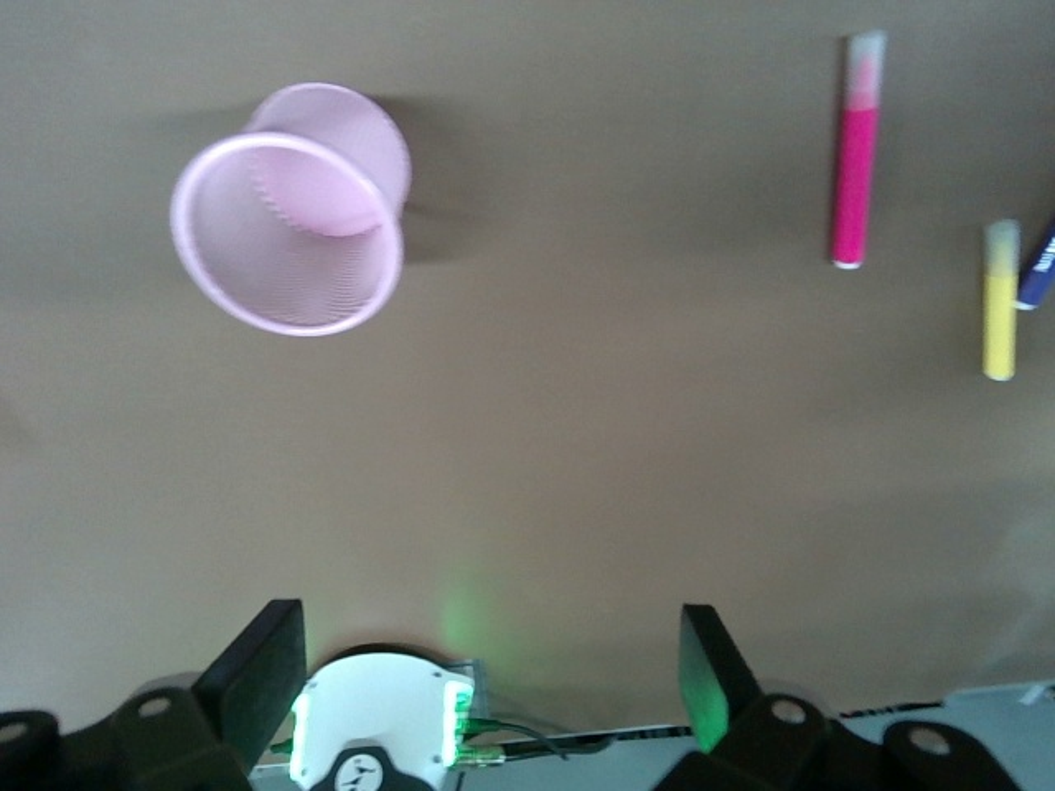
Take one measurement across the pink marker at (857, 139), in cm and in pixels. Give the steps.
Physical size ~ 12.8 cm
Edges: (845, 268), (867, 33)
Size in pixels = sqrt((867 - 845)**2 + (268 - 33)**2) = 236 px
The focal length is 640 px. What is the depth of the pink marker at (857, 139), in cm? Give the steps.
Depth = focal length * physical size / size in pixels = 640 * 12.8 / 236 = 34.7 cm
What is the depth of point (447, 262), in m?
0.38
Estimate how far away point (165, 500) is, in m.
0.48
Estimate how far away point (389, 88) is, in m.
0.32
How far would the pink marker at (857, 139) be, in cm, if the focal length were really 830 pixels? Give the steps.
Depth = focal length * physical size / size in pixels = 830 * 12.8 / 236 = 45.0 cm
